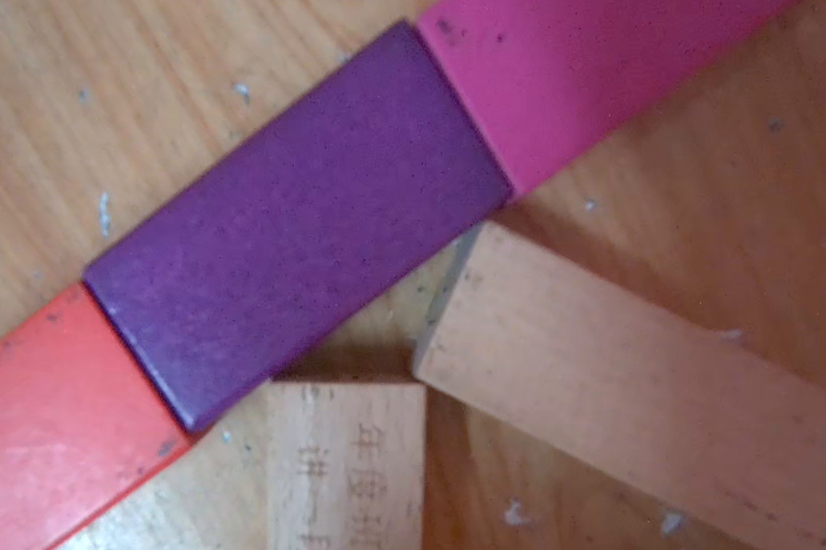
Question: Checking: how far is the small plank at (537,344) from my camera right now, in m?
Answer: The small plank at (537,344) sits about 0.081 m away.

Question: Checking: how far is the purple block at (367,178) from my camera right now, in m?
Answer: The purple block at (367,178) sits about 0.078 m away.

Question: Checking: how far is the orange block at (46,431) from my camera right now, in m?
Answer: The orange block at (46,431) sits about 0.083 m away.

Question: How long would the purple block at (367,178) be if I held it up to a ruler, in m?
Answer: 0.059 m.

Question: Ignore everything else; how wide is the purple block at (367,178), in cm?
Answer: 2.8 cm wide.

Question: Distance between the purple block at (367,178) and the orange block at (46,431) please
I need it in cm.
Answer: Looks like 6.1 cm.

